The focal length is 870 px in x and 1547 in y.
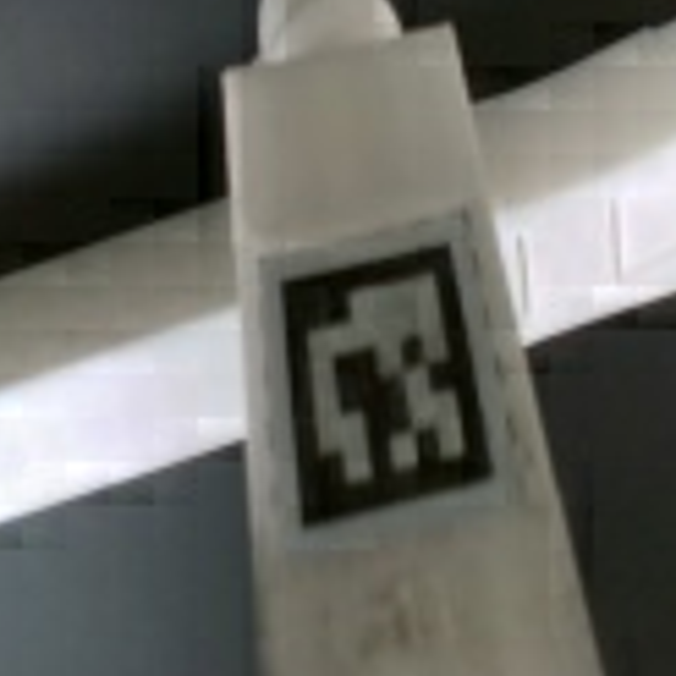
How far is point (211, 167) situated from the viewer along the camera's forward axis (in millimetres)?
214

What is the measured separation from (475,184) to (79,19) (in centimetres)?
13.3

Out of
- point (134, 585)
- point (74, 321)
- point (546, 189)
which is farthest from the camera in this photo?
point (134, 585)

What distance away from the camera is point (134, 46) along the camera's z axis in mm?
204

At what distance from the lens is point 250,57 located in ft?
0.671

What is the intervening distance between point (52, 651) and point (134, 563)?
3.4 cm

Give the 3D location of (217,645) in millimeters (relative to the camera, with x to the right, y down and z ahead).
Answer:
(-37, 53, 267)

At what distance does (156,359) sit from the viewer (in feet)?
0.641

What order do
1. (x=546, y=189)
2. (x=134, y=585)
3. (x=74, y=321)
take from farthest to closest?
(x=134, y=585)
(x=74, y=321)
(x=546, y=189)

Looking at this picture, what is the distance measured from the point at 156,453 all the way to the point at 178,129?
0.144 feet

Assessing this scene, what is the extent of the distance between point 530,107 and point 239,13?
6.8cm

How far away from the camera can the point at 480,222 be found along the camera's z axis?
93 mm

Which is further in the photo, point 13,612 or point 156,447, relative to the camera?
point 13,612

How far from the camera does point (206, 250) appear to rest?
20.5cm

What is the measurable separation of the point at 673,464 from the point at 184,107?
14.4 cm

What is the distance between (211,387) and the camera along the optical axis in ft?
0.646

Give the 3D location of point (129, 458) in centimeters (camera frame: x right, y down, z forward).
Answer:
(-4.8, 1.6, 20.3)

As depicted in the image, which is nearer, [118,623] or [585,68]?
[585,68]

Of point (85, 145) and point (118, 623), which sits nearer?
point (85, 145)

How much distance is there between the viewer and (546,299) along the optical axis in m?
0.189

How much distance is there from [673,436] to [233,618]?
0.132 metres

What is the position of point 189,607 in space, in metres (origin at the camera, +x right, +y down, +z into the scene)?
(-0.044, 0.045, 0.262)

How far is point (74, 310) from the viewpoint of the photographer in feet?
0.680
